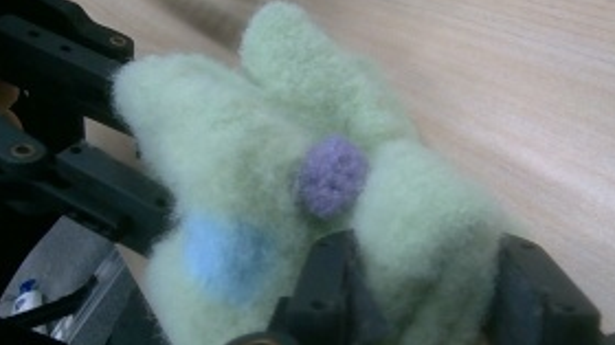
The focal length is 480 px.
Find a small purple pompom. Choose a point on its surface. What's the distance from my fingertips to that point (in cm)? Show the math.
Where the fingertips would meet: at (414, 267), depth ≈ 11.2 cm
Small purple pompom: at (332, 176), depth ≈ 9.9 cm
Ahead = object depth - fingertip depth = 9.9 - 11.2 = -1.3 cm
Right of the fingertips ≈ -1.8 cm
Down from the fingertips ≈ -1.9 cm
Distance = √(ahead² + right² + down²) = √((-1.3)² + (-1.8)² + (-1.9)²) = 2.9 cm
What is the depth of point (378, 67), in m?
0.162
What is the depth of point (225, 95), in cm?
10.9
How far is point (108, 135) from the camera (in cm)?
24.3
